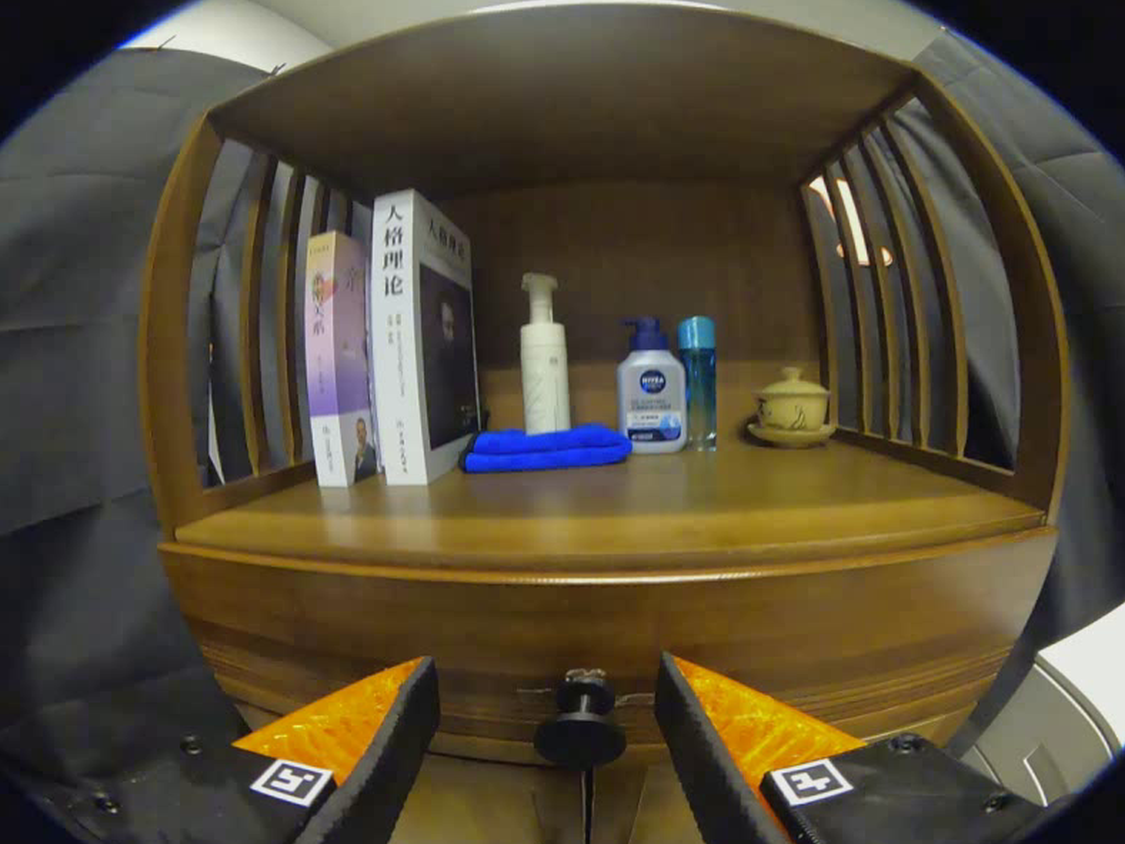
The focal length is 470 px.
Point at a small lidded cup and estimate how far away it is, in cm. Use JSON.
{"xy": [791, 407], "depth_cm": 38.8}
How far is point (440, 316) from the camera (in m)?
0.36
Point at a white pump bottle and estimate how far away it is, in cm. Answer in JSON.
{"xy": [544, 356], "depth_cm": 41.6}
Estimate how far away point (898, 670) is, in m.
0.18
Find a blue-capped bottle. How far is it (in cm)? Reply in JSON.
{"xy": [651, 389], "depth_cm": 39.5}
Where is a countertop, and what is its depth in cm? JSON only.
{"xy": [617, 513], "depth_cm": 24.7}
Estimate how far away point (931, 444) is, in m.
0.28
